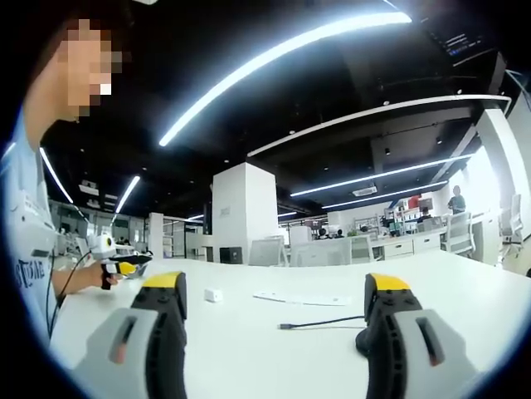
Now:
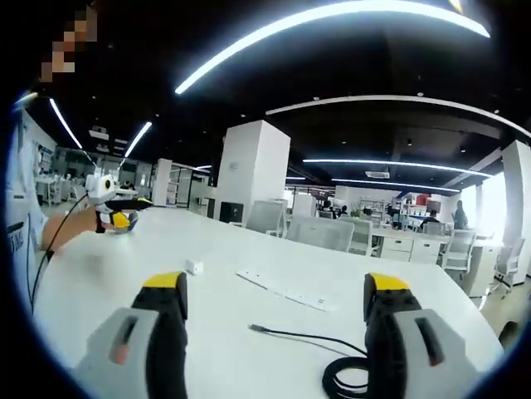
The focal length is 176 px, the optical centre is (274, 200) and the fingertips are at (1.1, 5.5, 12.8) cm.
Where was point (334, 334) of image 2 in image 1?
[358, 314]
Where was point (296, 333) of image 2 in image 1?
[322, 322]
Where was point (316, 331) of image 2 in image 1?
[340, 316]
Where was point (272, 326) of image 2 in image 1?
[298, 322]
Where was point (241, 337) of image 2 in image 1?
[271, 337]
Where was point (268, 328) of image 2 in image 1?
[295, 324]
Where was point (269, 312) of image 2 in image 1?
[291, 316]
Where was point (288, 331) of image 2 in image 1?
[314, 322]
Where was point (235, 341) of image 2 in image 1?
[267, 339]
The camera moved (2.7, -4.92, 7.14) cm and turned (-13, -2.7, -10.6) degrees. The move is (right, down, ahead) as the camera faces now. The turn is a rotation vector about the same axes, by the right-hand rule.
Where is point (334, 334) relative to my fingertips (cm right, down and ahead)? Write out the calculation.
Same point in image 1: (358, 314)
Lens distortion: too large to triangulate
Depth by eye: about 23.7 cm
Right of the camera: about 11.0 cm
Down from the camera: about 24.6 cm
Offset = (right, down, depth) - fingertips = (11.0, 24.6, 23.7) - (1.1, 5.5, 12.8) = (9.9, 19.1, 10.9) cm
Between the fingers? no
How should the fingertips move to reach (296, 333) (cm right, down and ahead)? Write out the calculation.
Same point in image 1: (322, 322)
Lens distortion: too large to triangulate
Depth by eye: about 23.3 cm
Right of the camera: about 3.7 cm
Down from the camera: about 22.7 cm
Offset = (right, down, depth) - fingertips = (3.7, 22.7, 23.3) - (1.1, 5.5, 12.8) = (2.6, 17.2, 10.5) cm
Between the fingers? no
